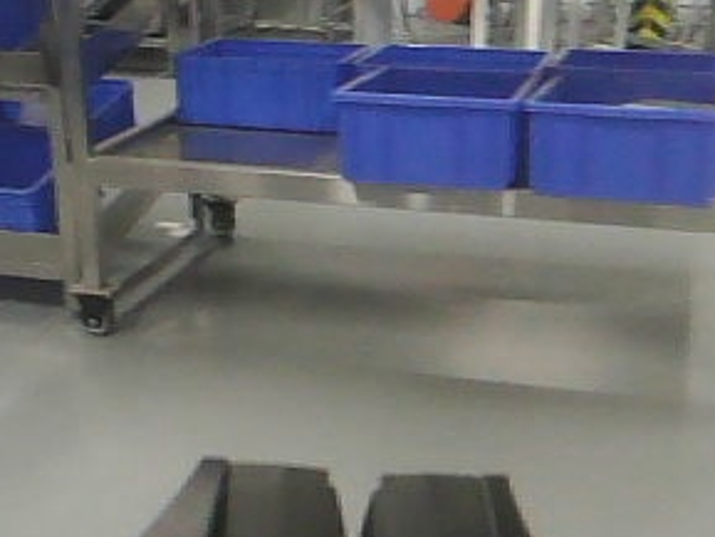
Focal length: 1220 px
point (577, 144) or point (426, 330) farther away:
Point (426, 330)
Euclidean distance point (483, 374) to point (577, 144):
0.50 metres
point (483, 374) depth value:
2.34 metres
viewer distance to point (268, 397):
2.24 metres
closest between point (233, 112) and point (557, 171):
Point (557, 171)
